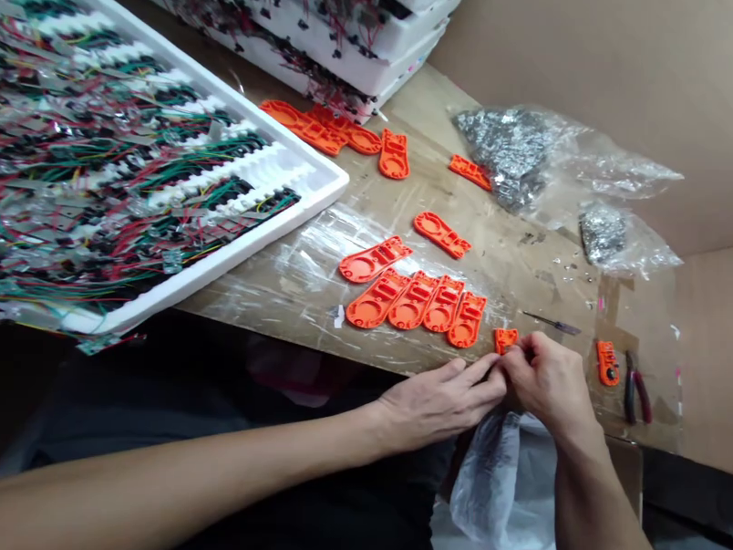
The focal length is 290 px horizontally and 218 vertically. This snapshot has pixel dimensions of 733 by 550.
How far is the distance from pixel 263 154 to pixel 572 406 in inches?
16.98

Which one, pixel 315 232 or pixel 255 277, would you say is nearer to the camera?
pixel 255 277

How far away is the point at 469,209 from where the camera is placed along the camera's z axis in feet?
1.323

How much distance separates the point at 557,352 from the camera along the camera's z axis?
0.266 metres

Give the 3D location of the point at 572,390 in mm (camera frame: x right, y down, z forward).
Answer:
(203, 154, 245)

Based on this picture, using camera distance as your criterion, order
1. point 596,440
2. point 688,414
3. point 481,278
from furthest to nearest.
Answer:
point 688,414 → point 481,278 → point 596,440

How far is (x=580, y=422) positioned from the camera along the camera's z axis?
23.2 centimetres

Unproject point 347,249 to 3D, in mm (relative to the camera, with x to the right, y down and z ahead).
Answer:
(-17, -37, 324)

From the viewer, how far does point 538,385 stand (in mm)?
257

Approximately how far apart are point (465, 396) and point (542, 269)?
0.952ft

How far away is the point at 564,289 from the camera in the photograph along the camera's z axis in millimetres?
425

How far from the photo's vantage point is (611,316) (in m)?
0.449

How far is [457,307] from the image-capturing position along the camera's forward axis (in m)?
0.335

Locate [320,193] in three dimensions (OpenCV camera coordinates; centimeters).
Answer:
(-3.9, -10.0, 28.6)

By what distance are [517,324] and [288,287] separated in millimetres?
301

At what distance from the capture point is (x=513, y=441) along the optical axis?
48.2 centimetres

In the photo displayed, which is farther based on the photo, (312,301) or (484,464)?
(484,464)

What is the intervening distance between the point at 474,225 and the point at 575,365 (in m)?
0.269

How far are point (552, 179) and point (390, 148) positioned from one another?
0.939ft

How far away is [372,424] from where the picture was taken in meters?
0.267

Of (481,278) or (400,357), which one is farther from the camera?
(481,278)

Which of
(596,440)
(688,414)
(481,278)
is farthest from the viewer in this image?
(688,414)

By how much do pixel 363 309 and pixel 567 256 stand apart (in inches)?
15.49
